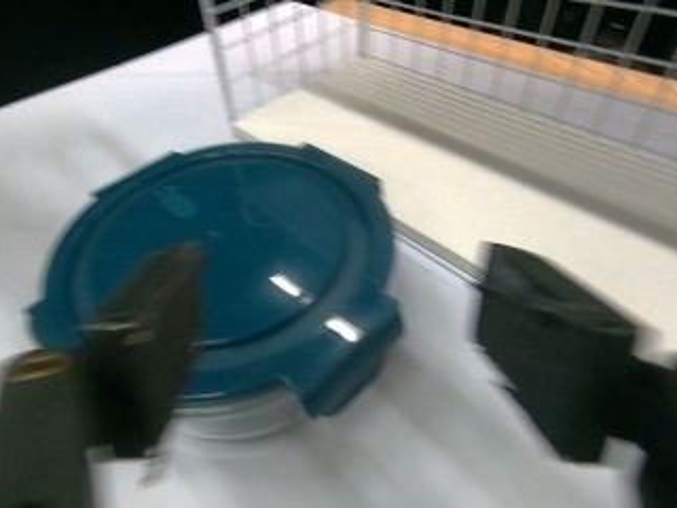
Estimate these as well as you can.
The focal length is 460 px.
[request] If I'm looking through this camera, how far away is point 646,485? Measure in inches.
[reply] Roughly 2.6 inches
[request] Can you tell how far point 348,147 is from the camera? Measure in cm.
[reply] Roughly 33.2 centimeters
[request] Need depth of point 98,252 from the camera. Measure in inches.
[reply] Roughly 7.4 inches
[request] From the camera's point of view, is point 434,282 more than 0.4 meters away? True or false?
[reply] False
